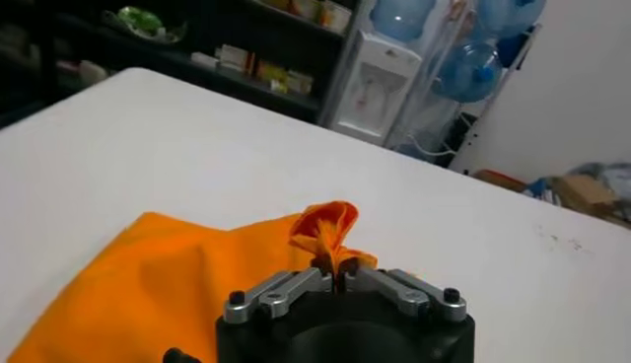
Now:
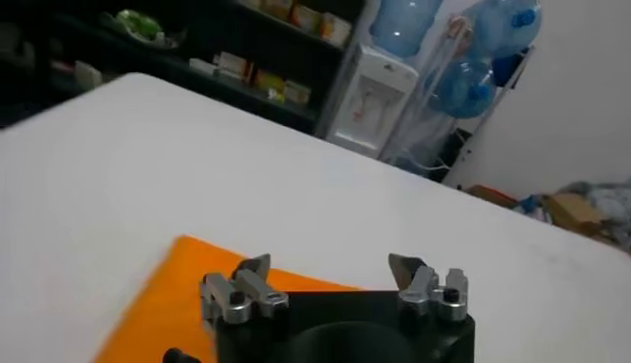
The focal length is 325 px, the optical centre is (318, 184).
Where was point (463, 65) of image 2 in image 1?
[467, 47]
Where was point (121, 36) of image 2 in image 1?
[123, 33]
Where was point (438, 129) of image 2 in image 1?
[443, 114]
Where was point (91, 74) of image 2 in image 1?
[96, 72]
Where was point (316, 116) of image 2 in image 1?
[319, 106]
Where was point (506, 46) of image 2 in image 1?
[510, 26]
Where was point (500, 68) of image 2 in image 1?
[505, 49]
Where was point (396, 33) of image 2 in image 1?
[398, 17]
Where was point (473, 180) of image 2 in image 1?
[480, 164]
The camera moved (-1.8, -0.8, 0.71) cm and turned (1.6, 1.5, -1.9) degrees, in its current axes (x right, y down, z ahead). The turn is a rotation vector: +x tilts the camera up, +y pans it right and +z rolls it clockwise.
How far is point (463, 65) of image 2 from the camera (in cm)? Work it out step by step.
Match in image 1: (467, 47)
Lens distortion: small
Corrected for the turn = (467, 47) rotated by (-1.6, -1.5, 1.9) degrees = (459, 64)
Parallax in x = 459 - 463 = -4 px, too small to triangulate
Depth by eye ≈ 157.1 cm
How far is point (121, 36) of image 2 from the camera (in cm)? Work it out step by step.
Match in image 1: (123, 33)
Lens distortion: small
Corrected for the turn = (123, 33) rotated by (-1.6, -1.5, 1.9) degrees = (119, 35)
Parallax in x = 119 - 121 = -2 px, too small to triangulate
Depth by eye ≈ 157.0 cm
